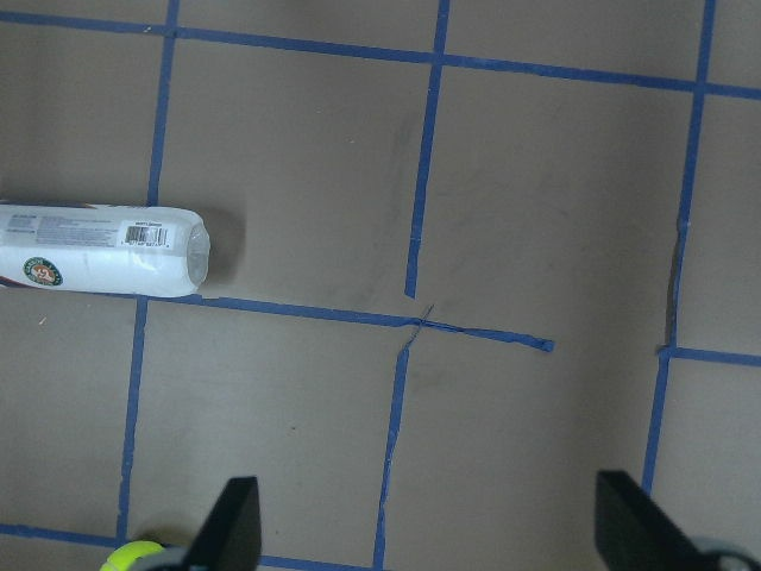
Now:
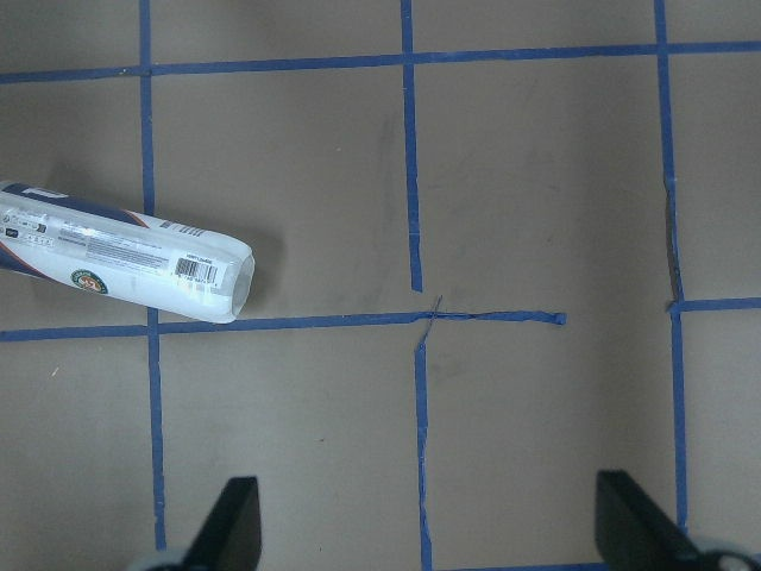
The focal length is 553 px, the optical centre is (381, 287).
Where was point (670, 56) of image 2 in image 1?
[706, 96]
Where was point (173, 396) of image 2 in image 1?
[153, 363]
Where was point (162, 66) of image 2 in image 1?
[188, 29]
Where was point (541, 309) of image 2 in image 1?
[531, 334]
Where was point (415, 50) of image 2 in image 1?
[446, 51]
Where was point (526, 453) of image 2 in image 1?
[492, 472]
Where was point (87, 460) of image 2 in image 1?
[62, 412]
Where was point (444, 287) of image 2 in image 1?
[437, 296]
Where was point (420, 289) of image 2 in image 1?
[412, 295]
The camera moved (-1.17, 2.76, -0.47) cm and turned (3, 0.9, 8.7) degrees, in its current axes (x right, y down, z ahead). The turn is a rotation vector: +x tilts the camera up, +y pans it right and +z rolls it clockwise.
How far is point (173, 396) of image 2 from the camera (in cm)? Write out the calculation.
Same point in image 1: (153, 363)
Lens distortion: small
Corrected for the turn = (153, 363) rotated by (-3, -0.9, -8.7) degrees = (157, 428)
Parallax in y = 428 - 396 = 32 px
Pixels from centre = 428 - 287 = 141 px
Depth = (focal length × move down - pixels from centre × move ahead) / parallax = (553 × 2.76 - 141 × (-0.47)) / 32 = (1526.28 - (-66.27)) / 32 = 1592.55 / 32 = 49.8 cm
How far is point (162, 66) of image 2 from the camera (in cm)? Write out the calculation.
Same point in image 1: (188, 29)
Lens distortion: small
Corrected for the turn = (188, 29) rotated by (-3, -0.9, -8.7) degrees = (148, 94)
Parallax in y = 94 - 66 = 28 px
Pixels from centre = 94 - 287 = -193 px
Depth = (focal length × move down - pixels from centre × move ahead) / parallax = (553 × 2.76 - (-193) × (-0.47)) / 28 = (1526.28 - 90.71) / 28 = 1435.57 / 28 = 51.3 cm
